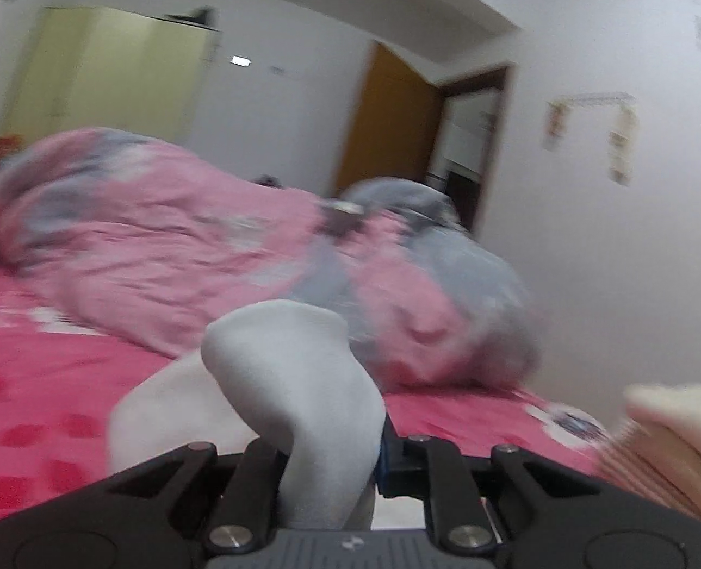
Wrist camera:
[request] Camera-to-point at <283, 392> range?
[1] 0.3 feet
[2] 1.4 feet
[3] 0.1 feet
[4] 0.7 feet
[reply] [1] 0.3 feet
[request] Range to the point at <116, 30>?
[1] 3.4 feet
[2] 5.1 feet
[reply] [2] 5.1 feet
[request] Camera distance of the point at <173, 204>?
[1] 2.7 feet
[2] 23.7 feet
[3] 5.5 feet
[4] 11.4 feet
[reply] [1] 2.7 feet
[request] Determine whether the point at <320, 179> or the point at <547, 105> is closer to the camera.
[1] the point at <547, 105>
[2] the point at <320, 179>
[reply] [1] the point at <547, 105>
